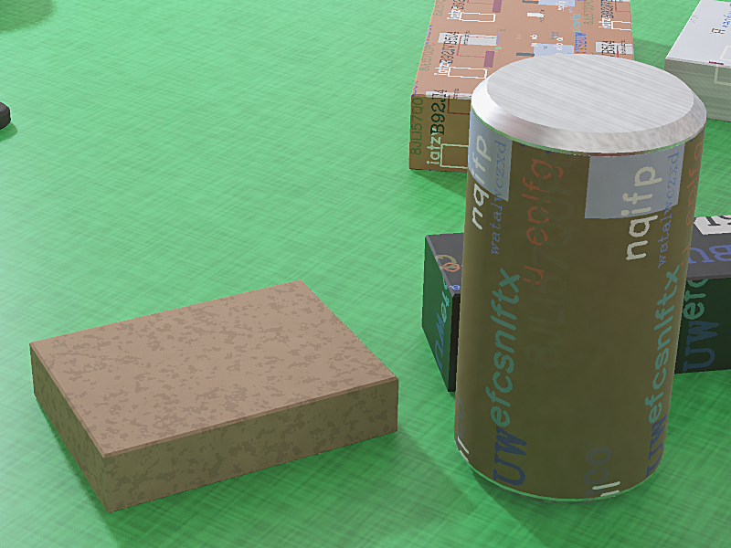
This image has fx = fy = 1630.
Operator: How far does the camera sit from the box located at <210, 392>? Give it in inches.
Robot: 19.8 inches
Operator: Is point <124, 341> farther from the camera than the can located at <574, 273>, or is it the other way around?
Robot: point <124, 341>
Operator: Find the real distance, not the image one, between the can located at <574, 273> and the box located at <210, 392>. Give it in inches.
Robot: 4.9 inches
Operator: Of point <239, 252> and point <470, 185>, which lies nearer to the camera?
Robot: point <470, 185>
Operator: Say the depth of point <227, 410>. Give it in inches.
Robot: 19.4 inches
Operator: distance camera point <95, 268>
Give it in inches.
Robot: 24.2 inches
